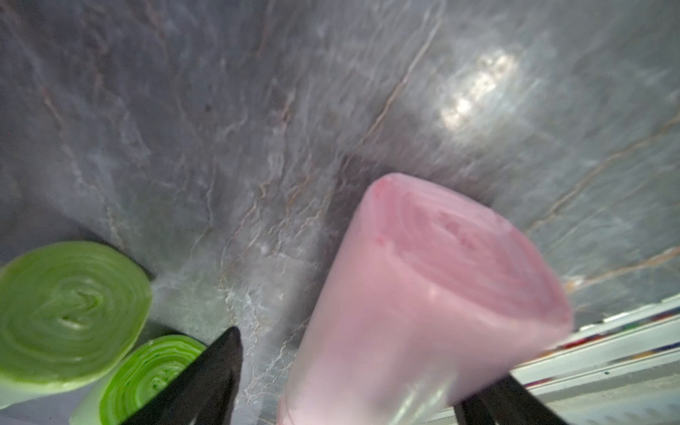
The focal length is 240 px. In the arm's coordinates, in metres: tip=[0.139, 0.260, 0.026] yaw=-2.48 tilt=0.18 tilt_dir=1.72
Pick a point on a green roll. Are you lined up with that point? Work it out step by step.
Green roll: at (74, 289)
Going straight down, the gripper lands at: (345, 302)
Error right in the picture ≈ -0.100 m
Error up in the picture ≈ 0.022 m
Picture right, in the arm's axes = (cos(yaw), sin(yaw)) = (cos(-2.48), sin(-2.48)) = (-0.789, -0.614)
Picture up, in the arm's axes = (-sin(yaw), cos(yaw)) = (0.614, -0.789)
Move = error right × picture right + error up × picture up = -0.100 × (-0.789, -0.614) + 0.022 × (0.614, -0.789) = (0.092, 0.044) m
Target = tip + move = (0.139, 0.260) + (0.092, 0.044) = (0.231, 0.304) m
Distance to move = √(0.092² + 0.044²) = 0.102 m
Lined up (within 0.02 m)? 0.102 ≥ 0.02, so no
